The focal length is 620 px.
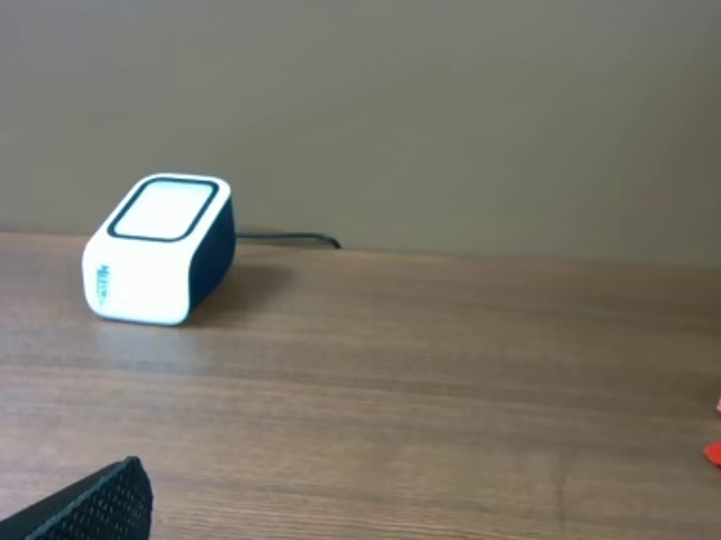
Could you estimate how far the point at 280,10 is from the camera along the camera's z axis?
0.566 m

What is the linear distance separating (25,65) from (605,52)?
1.786 feet

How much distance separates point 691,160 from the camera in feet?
1.824

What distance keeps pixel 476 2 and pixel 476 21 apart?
0.016m

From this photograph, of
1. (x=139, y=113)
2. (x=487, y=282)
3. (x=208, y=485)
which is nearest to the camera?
(x=208, y=485)

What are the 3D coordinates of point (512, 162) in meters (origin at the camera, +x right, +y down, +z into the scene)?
(0.149, -0.105, 0.587)

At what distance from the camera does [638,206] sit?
58.4cm

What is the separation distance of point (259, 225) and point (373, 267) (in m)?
0.134

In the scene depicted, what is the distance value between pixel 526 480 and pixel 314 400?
0.496 feet

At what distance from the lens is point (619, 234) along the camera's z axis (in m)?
0.600

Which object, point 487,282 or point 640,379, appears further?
point 487,282

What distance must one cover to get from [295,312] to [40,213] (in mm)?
339

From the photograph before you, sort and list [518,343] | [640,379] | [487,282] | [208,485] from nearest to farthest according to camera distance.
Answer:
1. [208,485]
2. [640,379]
3. [518,343]
4. [487,282]

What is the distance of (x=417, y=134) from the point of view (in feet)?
1.943

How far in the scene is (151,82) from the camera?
617mm

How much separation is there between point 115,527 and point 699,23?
0.588 m

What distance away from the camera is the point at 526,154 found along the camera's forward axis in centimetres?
58.1

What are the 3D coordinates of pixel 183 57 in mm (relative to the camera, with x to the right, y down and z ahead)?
(-162, -198, 601)

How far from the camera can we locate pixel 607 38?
525 millimetres

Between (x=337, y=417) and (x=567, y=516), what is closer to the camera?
(x=567, y=516)

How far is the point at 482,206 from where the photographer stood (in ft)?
2.009

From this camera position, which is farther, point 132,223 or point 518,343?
point 132,223

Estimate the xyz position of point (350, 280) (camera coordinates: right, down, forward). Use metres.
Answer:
(-0.007, 0.010, 0.589)
